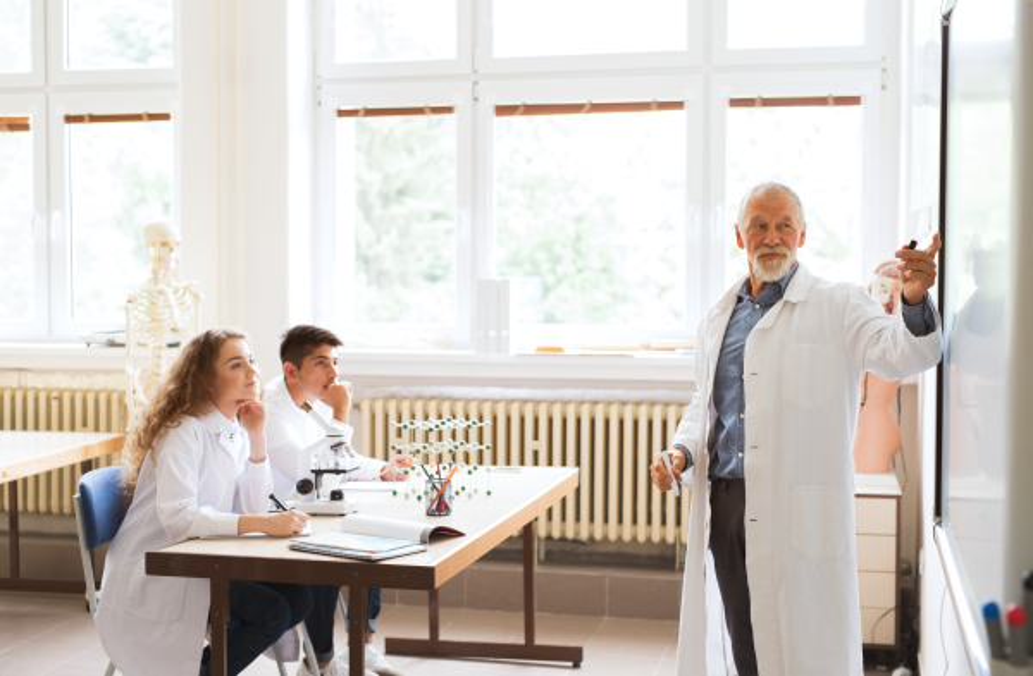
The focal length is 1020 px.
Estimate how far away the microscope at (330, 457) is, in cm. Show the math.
Edge pixels: (310, 402), (302, 511)
Physical size ≈ 30.6 cm
Size in pixels = √((310 - 302)² + (511 - 402)²) = 109 px
Depth = focal length × physical size / size in pixels = 1020 × 30.6 / 109 = 286.3 cm
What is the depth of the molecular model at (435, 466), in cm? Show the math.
Edge pixels: (391, 447), (491, 446)
Physical size ≈ 30.1 cm
Size in pixels = √((491 - 391)² + (447 - 446)²) = 100 px
Depth = focal length × physical size / size in pixels = 1020 × 30.1 / 100 = 307.0 cm
